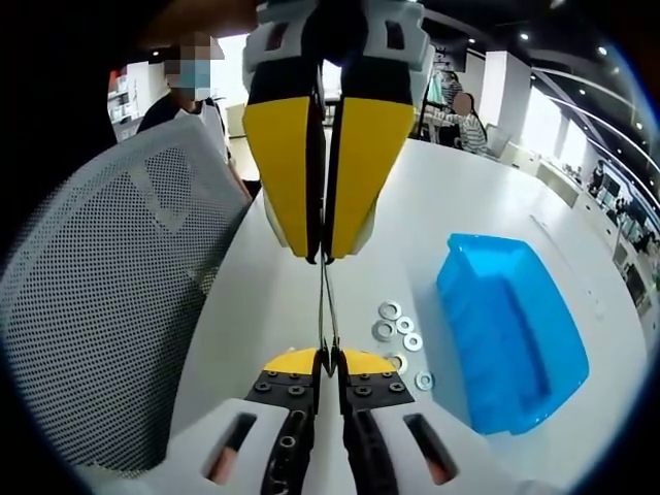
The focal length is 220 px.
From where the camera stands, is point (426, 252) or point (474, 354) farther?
point (426, 252)

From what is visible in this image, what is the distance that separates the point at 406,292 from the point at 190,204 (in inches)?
9.60

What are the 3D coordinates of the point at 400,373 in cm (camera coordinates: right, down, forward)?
(4.9, 8.7, 13.2)

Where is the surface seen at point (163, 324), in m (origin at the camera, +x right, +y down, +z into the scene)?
(-0.150, 0.065, 0.144)

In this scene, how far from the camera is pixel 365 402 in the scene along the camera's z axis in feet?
0.212

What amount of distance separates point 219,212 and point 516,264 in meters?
0.359

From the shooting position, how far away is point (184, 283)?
180mm

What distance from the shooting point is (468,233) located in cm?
26.4

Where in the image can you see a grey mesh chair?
[103, 289]

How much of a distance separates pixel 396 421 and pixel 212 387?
129 millimetres

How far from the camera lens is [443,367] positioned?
134 mm

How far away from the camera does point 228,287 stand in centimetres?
18.2

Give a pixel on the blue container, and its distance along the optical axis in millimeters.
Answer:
(510, 329), 149 millimeters

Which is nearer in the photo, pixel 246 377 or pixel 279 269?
pixel 246 377

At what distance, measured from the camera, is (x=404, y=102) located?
4.8cm

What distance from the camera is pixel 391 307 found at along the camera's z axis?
0.573ft

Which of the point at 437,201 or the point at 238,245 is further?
the point at 437,201

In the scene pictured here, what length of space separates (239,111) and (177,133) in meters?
3.986

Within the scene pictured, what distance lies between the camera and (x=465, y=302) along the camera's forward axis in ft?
0.462
